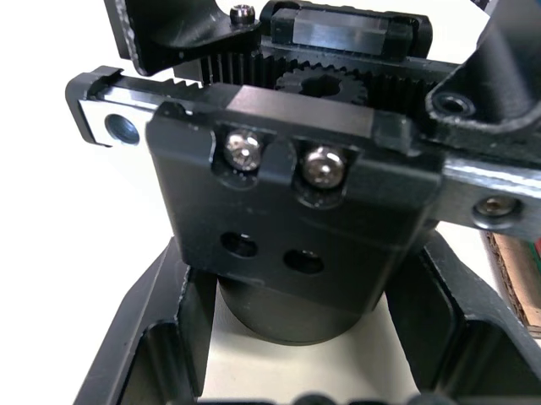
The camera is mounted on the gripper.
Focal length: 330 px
Question: Depth of the surface at (270, 303) from the viewer?
A. 10.7 cm
B. 6.9 cm
C. 4.5 cm
Answer: B

Question: Checking: how far is the surface at (193, 295) from my camera right now?
A. 6.6 cm
B. 3.4 cm
Answer: A

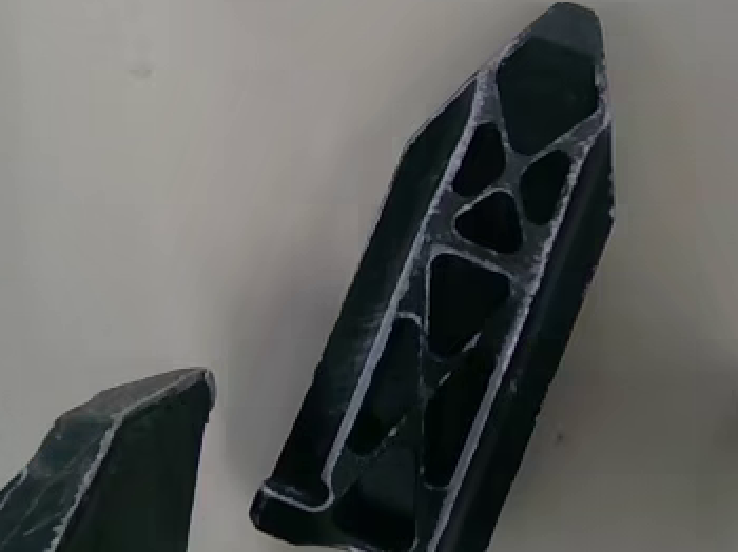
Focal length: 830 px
Question: Depth of the surface at (176, 287) from the viewer?
A. 2.8 cm
B. 11.5 cm
C. 5.7 cm
Answer: B

Question: Checking: how far is the surface at (342, 483) from my camera right now?
A. 2.0 cm
B. 4.4 cm
C. 9.3 cm
D. 19.9 cm
Answer: C

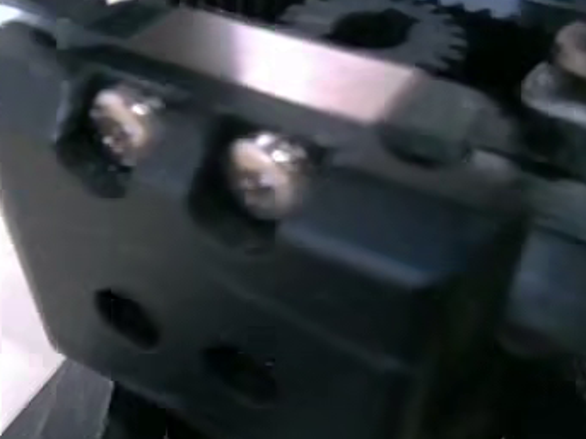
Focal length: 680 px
Question: Depth of the surface at (105, 89) from the viewer?
A. 5.0 cm
B. 7.7 cm
C. 18.3 cm
D. 11.9 cm
Answer: A

Question: Checking: how far is the surface at (14, 210) from my camera right now?
A. 3.2 cm
B. 1.9 cm
C. 5.4 cm
Answer: C

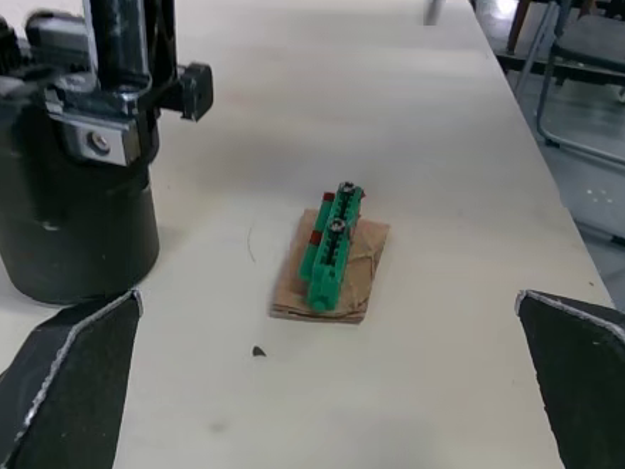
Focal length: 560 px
Question: Depth of the surface at (111, 220) from the viewer?
A. 7.4 cm
B. 15.1 cm
Answer: B

Question: Checking: how far is the surface at (591, 404) from my camera right now?
A. 5.5 cm
B. 7.9 cm
C. 11.5 cm
Answer: B

